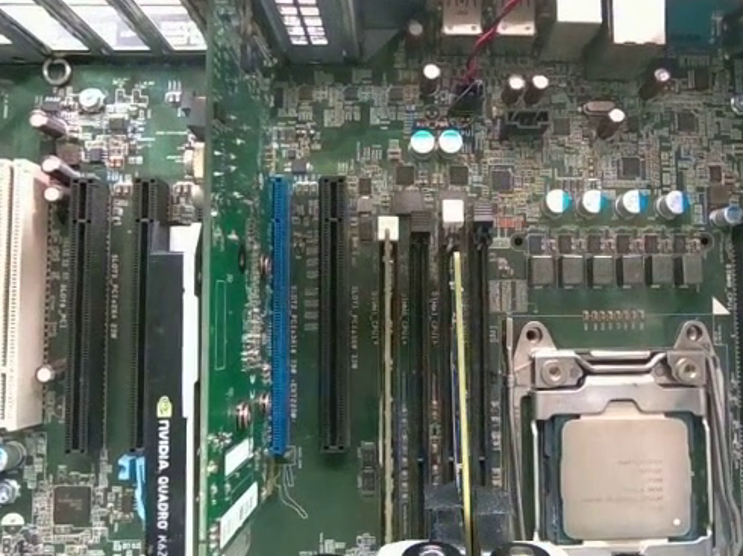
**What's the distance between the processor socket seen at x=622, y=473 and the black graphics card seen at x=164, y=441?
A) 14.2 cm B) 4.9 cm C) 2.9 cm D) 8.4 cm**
A) 14.2 cm

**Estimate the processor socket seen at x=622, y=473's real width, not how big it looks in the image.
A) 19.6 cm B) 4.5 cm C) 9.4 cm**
B) 4.5 cm

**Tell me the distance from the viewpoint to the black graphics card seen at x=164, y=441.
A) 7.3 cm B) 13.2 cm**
B) 13.2 cm

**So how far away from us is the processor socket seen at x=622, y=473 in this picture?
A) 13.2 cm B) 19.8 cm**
B) 19.8 cm

